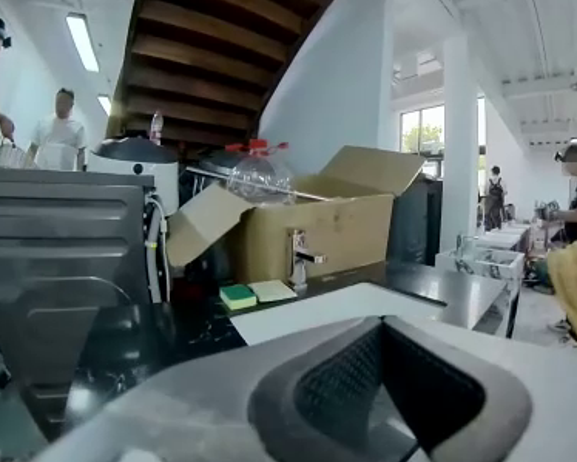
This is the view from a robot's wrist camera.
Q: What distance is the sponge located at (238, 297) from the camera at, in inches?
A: Close to 22.1 inches.
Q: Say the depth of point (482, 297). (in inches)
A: The depth is 19.0 inches.
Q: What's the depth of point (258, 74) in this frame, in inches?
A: Roughly 70.4 inches from the viewpoint.
